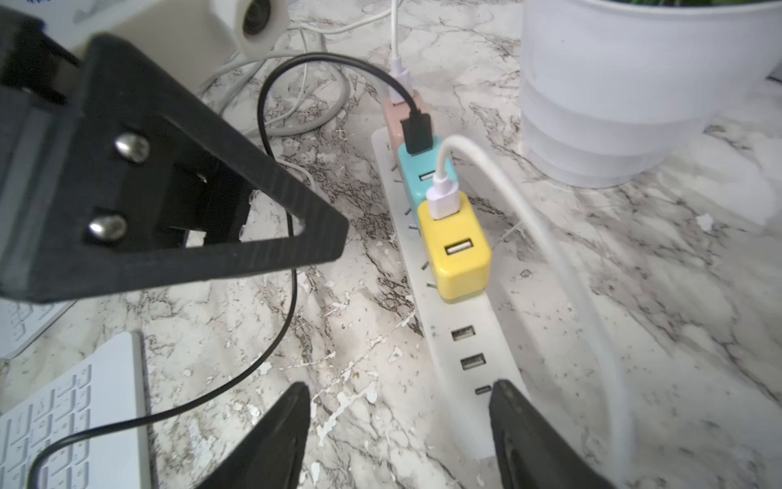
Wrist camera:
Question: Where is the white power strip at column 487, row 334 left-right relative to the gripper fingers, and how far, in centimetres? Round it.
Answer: right 5 centimetres

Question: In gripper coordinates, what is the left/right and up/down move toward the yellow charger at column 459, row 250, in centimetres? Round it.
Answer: right 3 centimetres; up 3 centimetres

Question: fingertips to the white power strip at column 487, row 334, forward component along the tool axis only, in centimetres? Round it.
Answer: roughly 5 centimetres

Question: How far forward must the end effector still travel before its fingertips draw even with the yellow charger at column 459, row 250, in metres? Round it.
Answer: roughly 0.05 metres

